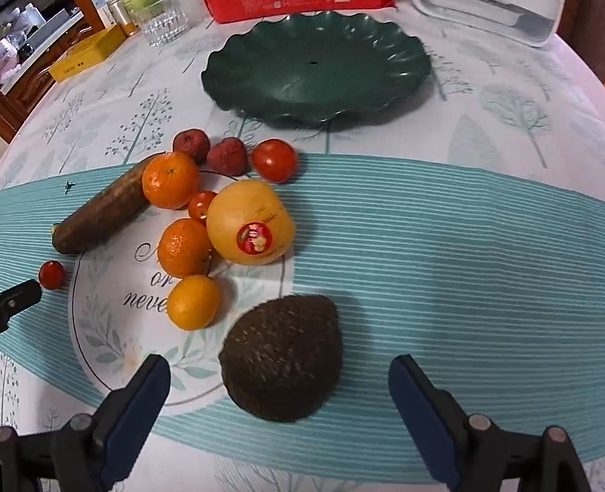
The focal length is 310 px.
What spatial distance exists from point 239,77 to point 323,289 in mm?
251

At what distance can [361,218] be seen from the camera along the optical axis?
0.213 metres

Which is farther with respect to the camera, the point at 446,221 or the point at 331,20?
the point at 331,20

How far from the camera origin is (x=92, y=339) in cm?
19.7

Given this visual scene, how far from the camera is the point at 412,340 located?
17.3 cm

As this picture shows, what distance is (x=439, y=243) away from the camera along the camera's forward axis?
0.198 meters

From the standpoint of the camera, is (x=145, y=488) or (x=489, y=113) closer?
(x=145, y=488)

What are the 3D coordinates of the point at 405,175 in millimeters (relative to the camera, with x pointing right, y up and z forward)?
(80, 55, 225)

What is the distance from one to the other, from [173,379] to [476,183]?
0.267 metres

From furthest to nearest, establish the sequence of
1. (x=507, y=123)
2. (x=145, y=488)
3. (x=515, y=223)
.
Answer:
(x=507, y=123) → (x=515, y=223) → (x=145, y=488)

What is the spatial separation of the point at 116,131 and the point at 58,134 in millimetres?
161

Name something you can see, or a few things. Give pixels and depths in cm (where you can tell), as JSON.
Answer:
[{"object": "round white placemat", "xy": [116, 329], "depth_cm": 19.8}, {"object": "dark avocado", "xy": [281, 358], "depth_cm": 12.8}, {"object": "empty dark green plate", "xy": [319, 66], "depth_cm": 29.2}, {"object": "yellow box", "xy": [86, 53], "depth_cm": 42.9}, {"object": "sticker", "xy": [254, 239], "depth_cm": 17.1}, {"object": "glass", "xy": [161, 20]}]

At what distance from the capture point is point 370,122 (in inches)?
10.01

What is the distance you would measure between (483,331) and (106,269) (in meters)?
0.289

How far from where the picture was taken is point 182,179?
21.4 centimetres

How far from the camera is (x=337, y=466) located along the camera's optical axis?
0.145 meters

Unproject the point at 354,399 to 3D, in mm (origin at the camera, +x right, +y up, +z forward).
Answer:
(32, -88, 162)

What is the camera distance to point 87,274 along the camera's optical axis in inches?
8.81
